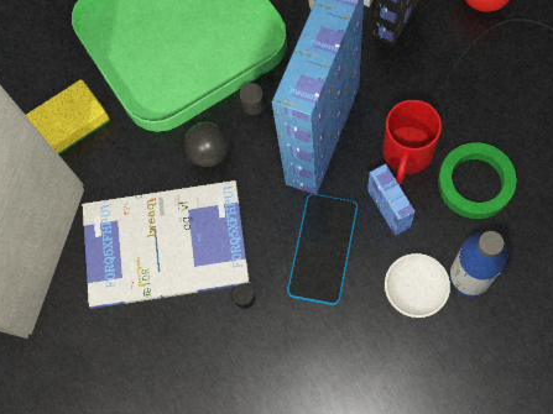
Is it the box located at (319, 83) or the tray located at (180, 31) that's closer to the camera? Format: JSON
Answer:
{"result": "box"}
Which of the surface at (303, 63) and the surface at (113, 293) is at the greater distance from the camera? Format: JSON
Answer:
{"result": "surface at (113, 293)"}
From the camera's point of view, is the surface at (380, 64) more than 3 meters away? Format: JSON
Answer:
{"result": false}
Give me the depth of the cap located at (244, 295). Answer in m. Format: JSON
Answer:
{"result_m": 1.20}
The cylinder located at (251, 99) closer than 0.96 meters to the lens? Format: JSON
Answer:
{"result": false}
